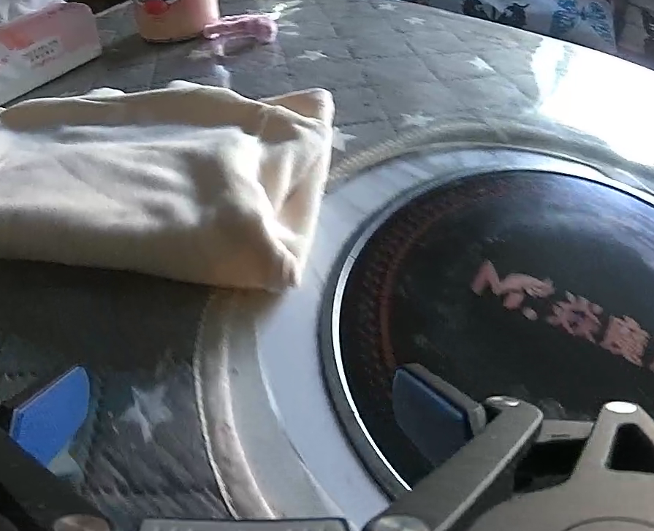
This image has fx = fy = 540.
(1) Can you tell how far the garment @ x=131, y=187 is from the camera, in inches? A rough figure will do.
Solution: It's about 10in away.
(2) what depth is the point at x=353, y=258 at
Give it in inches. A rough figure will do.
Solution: About 10in.
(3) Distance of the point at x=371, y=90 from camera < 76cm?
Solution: Yes
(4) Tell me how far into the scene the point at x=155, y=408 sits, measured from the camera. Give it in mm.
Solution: Roughly 194mm.
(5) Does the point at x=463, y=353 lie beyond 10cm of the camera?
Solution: Yes
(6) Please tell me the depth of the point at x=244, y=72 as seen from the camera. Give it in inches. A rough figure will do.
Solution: Around 16in.
